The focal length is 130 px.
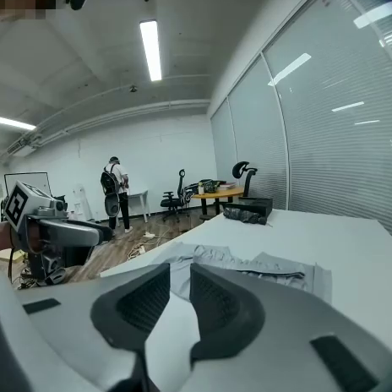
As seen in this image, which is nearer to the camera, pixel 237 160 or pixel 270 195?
pixel 270 195

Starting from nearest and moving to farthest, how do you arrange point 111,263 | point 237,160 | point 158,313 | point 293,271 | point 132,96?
1. point 158,313
2. point 293,271
3. point 111,263
4. point 237,160
5. point 132,96

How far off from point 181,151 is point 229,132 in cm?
130.5

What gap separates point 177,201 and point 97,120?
271.2 centimetres

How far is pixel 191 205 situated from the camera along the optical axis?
3427mm

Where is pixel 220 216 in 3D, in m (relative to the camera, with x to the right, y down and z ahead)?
(0.159, 0.130, 0.828)

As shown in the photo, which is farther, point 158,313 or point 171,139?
point 171,139

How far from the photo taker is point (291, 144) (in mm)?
1050

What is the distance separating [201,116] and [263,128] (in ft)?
7.09

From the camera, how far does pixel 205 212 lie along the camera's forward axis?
76.47 inches

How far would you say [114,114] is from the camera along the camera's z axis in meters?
2.25

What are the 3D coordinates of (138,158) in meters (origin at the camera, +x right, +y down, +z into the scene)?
(-1.425, -0.947, 2.911)

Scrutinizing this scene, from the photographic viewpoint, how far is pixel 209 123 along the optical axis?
3.07 m

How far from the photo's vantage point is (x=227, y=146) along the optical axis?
7.883 ft

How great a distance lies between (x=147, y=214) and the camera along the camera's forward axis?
3.18 metres

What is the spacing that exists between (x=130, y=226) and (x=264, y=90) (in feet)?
10.60

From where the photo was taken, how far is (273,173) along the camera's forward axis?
139.0 cm
